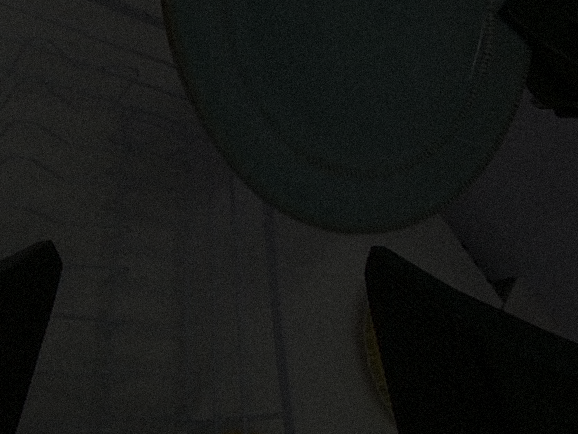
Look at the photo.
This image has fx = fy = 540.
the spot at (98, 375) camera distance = 37 centimetres
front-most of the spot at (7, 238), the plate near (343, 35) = the plate near (343, 35)
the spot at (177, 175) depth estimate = 48 centimetres
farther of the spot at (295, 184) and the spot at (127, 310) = the spot at (127, 310)
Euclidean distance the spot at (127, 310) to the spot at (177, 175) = 14 centimetres
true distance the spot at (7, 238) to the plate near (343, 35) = 27 centimetres
